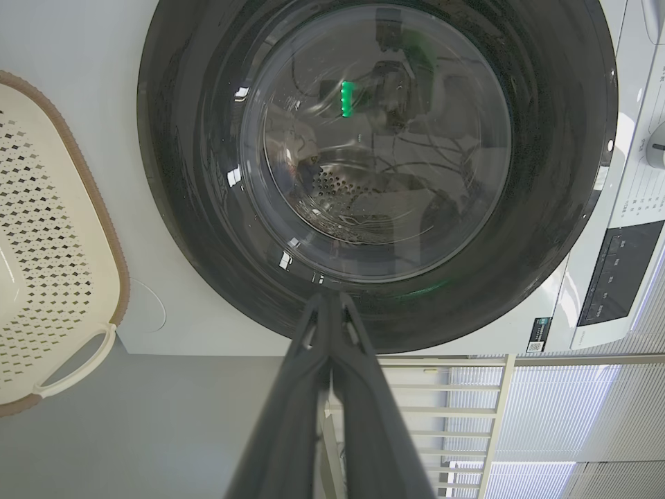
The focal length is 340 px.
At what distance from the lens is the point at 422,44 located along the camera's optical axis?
30.1 centimetres

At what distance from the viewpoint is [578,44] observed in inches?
9.74

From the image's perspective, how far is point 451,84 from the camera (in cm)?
31.2

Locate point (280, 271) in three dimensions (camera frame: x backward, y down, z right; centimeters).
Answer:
(-40.0, 2.6, -6.2)

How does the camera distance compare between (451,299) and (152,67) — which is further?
(451,299)

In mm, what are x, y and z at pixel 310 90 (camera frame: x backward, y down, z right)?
(-336, -160, -22)

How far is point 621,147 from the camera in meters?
0.318

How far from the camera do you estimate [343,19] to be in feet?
0.980

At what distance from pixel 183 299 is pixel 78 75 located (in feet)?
0.946

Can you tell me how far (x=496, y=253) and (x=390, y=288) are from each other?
0.123 metres

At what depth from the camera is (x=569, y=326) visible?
43.8cm

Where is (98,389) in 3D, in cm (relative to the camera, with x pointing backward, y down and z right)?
(-51.4, 21.3, -35.8)

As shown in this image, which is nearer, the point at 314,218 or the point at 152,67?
the point at 152,67

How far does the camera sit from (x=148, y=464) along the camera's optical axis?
62.0 cm

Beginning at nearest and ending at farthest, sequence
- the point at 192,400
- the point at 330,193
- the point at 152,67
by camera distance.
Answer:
the point at 152,67, the point at 330,193, the point at 192,400

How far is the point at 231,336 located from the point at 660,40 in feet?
1.905

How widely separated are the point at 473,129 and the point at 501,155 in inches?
1.50

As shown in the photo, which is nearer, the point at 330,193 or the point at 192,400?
the point at 330,193

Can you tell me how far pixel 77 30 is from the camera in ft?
1.032

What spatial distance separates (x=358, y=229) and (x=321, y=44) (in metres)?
0.196

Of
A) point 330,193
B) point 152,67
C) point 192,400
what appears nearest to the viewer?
point 152,67

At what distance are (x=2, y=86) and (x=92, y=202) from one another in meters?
0.132

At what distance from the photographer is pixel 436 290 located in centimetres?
38.7
